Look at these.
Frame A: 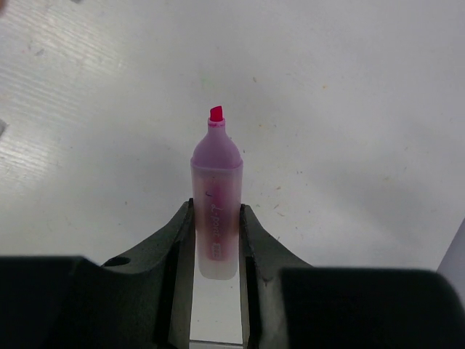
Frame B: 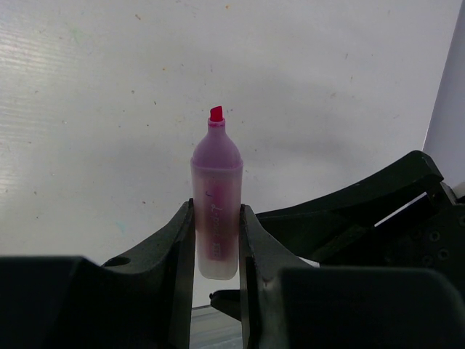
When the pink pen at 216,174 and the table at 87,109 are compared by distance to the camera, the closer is the pink pen.
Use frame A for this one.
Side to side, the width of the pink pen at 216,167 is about 0.9in.
